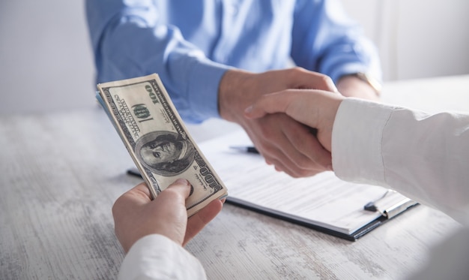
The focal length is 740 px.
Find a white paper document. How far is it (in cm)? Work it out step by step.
Position in the image: (291, 191)
Opposite edges: (201, 149), (413, 204)
Size in pixels = √((413 − 201)² + (204 − 149)²) = 219 px
Actual size ≈ 25.7 cm
Depth = focal length × actual size ÷ size in pixels = 740 × 25.7 ÷ 219 = 86.8 cm
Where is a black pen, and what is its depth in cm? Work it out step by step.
Position in the image: (246, 149)
Opposite edges: (230, 146), (258, 151)
Size in pixels = √((258 − 230)² + (151 − 146)²) = 28 px
Actual size ≈ 3.9 cm
Depth = focal length × actual size ÷ size in pixels = 740 × 3.9 ÷ 28 = 103.1 cm
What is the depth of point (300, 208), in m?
0.819
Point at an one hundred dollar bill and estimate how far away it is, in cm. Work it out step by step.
Position in the image: (159, 138)
Opposite edges: (115, 81), (207, 203)
Size in pixels = √((207 − 115)² + (203 − 81)²) = 153 px
Actual size ≈ 16.4 cm
Depth = focal length × actual size ÷ size in pixels = 740 × 16.4 ÷ 153 = 79.3 cm
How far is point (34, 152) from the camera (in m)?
1.057
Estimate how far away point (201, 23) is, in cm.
125.6
